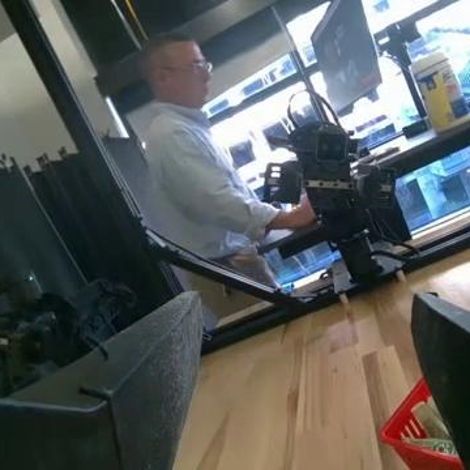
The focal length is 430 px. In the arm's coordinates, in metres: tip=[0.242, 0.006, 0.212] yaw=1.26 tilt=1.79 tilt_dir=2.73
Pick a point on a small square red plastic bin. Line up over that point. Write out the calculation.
Small square red plastic bin: at (397, 428)
Where the gripper would land: below the picture
Offset right in the picture ≈ 0.010 m
Offset up in the picture ≈ 0.194 m
Picture right, in the arm's axes = (cos(yaw), sin(yaw)) = (cos(1.26), sin(1.26)) = (0.306, 0.952)
Picture up, in the arm's axes = (-sin(yaw), cos(yaw)) = (-0.952, 0.306)
Move = offset right · picture right + offset up · picture up = 0.010 · (0.306, 0.952) + 0.194 · (-0.952, 0.306) = (-0.182, 0.069) m
Goal = tip + move = (0.242, 0.006) + (-0.182, 0.069) = (0.060, 0.075) m
Length of the move = √((-0.182)² + 0.069²) = 0.195 m
Lined up before moving (within 0.02 m)? 0.195 ≥ 0.02, so no
